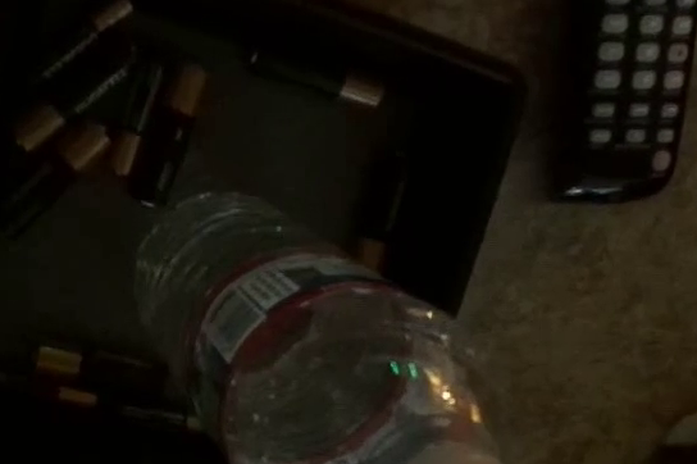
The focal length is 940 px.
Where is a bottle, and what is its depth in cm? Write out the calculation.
Pixel: (322, 372)
Opposite edges: (230, 461), (453, 327)
Apparent size = sqrt((453 - 230)^2 + (461 - 327)^2) = 260 px
Real size ≈ 5.6 cm
Distance from the camera = focal length * real size / apparent size = 940 * 5.6 / 260 = 20.2 cm
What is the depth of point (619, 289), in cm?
39.3
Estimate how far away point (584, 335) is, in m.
0.396
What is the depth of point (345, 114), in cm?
33.5
